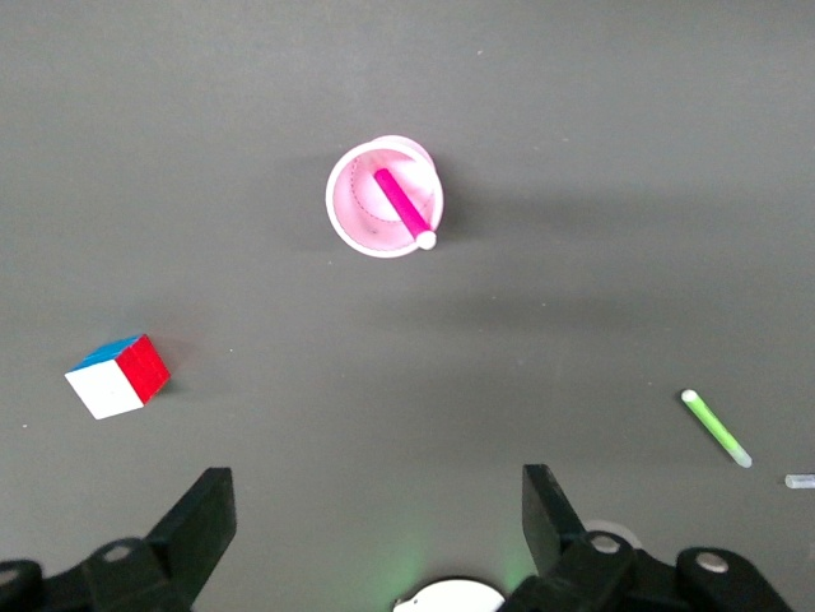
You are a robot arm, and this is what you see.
Horizontally, the pink cup seen at <357, 211> is offset from the gripper to the left.
With the gripper as reference, the colour cube seen at <117, 378> sits to the left.
Relative to the jaws and in their own frame, the pink marker seen at <404, 209> is 4 millimeters right, 122 millimeters up and 240 millimeters forward.
To face the pink cup seen at <357, 211> head-on, the arm should shift in its camera frame up.
